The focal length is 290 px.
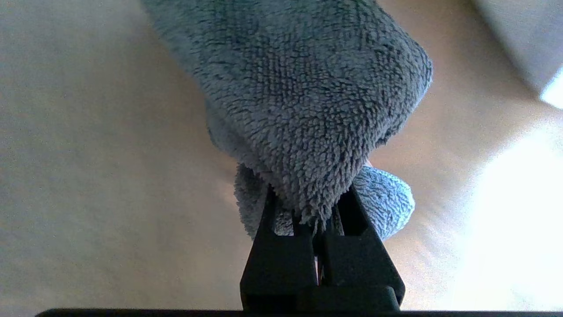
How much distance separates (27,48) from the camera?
0.173m

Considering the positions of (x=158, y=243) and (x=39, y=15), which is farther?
(x=158, y=243)

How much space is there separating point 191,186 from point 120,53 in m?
0.104

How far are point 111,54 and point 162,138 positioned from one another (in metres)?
0.065

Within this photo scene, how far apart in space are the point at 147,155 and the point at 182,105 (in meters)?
0.045

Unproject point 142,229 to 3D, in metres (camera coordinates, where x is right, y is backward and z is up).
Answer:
(-0.106, -0.216, -0.051)

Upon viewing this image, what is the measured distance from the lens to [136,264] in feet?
0.724

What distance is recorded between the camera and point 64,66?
7.17 inches

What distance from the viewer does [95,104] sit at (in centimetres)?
19.3

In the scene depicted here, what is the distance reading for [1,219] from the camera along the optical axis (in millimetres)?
183

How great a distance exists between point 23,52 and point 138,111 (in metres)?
0.070

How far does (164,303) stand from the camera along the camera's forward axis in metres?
0.252

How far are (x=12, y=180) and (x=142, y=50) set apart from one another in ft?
0.387

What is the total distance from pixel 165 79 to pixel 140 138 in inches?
1.84

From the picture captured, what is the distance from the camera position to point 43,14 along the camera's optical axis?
17.2 cm

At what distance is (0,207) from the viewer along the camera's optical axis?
7.16 inches

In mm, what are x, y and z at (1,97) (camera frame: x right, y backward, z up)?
(-172, -173, 40)

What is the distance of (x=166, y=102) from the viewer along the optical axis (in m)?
0.210

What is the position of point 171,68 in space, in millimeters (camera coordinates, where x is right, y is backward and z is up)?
(-80, -205, 68)
